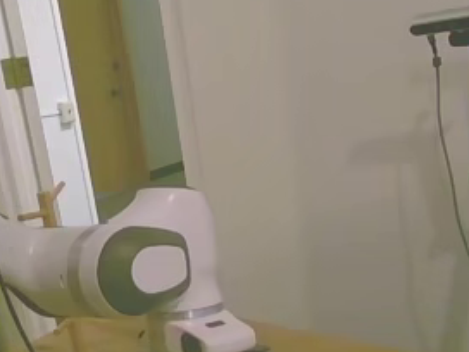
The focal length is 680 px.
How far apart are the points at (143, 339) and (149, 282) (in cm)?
20.0
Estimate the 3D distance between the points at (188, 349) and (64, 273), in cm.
14.5
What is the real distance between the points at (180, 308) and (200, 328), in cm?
3.2
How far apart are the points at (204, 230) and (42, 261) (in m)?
0.17
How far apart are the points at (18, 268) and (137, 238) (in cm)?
13.5
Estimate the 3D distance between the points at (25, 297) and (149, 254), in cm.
15.7
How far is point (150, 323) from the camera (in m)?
0.72
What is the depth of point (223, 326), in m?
0.69
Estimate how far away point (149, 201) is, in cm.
69.2
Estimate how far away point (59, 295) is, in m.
0.67
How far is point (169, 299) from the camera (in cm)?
66.5
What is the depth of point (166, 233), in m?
0.66
